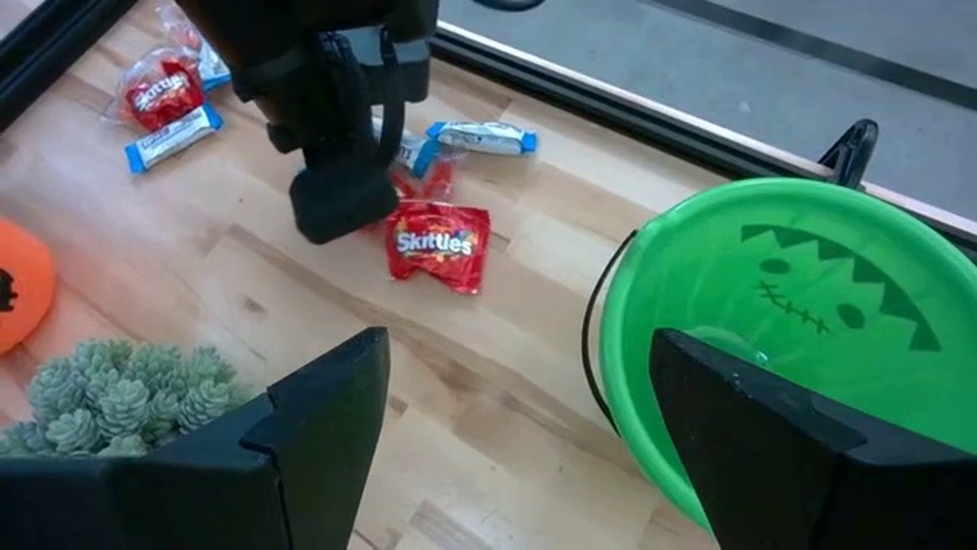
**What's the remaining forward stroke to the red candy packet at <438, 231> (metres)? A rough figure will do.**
0.27 m

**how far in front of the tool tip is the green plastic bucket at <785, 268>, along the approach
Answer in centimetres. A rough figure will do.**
17 cm

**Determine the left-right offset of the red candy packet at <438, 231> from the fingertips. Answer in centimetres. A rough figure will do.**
5 cm left

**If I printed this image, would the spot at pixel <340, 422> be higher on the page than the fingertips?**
nope

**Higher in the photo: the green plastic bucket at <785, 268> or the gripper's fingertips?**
the green plastic bucket at <785, 268>

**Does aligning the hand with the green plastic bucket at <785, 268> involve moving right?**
yep

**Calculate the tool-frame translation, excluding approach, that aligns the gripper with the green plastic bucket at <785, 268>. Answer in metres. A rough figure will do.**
0.16 m right; 0.04 m down

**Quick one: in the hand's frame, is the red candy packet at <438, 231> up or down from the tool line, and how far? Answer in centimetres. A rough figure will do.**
5 cm down

